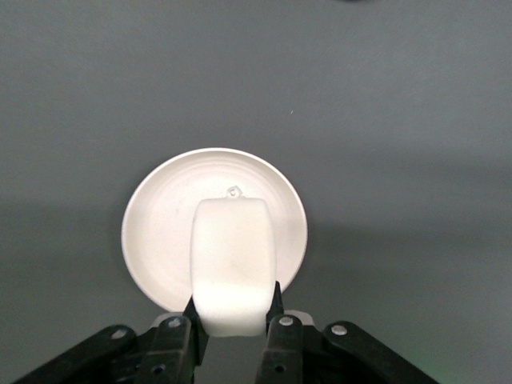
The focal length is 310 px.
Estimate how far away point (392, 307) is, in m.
0.42
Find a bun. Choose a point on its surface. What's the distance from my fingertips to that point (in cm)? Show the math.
Where the fingertips would meet: pixel (239, 312), depth: about 16.4 cm
Bun: pixel (232, 268), depth: about 12.7 cm
Forward = object depth - fingertip depth = 12.7 - 16.4 = -3.7 cm
Right of the fingertips: about 0.0 cm
Down from the fingertips: about -3.2 cm
Distance = sqrt(forward^2 + right^2 + down^2) = sqrt((-3.7)^2 + 0.0^2 + (-3.2)^2) = 4.9 cm
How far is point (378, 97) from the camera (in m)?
0.35
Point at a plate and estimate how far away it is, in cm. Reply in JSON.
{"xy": [157, 239], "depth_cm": 34.2}
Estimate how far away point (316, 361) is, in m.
0.11
